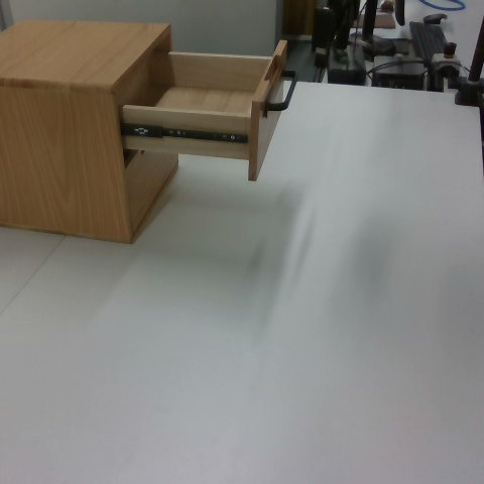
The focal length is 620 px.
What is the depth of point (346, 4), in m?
1.030
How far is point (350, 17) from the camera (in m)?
1.058
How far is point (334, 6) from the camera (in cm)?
100.3
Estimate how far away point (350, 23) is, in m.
1.081
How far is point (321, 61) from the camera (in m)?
1.047
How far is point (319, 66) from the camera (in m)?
1.061
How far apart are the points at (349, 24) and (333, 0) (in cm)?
9.9
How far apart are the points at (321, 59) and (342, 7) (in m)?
0.088
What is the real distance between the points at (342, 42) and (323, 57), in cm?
10.0
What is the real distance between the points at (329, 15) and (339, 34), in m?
0.134
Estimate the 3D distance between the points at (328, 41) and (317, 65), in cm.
4.5
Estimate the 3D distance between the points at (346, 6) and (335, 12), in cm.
4.5
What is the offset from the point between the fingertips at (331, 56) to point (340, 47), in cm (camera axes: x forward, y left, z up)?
2.6, -2.4, 2.4
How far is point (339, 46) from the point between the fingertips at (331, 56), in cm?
4.3
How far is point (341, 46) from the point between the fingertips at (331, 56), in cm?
4.3
